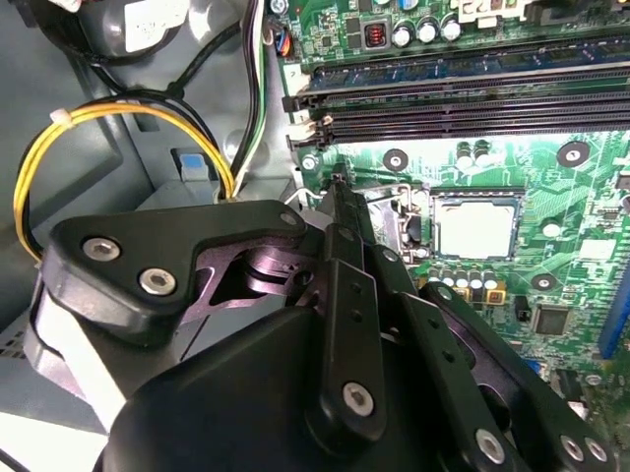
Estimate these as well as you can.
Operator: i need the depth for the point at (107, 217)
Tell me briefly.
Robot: 3.2 inches from the camera.
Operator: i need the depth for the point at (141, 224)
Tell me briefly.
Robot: 3.3 inches from the camera.
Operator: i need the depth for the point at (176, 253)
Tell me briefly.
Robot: 3.2 inches from the camera.
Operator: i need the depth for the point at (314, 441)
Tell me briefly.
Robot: 2.4 inches from the camera.
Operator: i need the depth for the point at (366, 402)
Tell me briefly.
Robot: 2.5 inches from the camera.
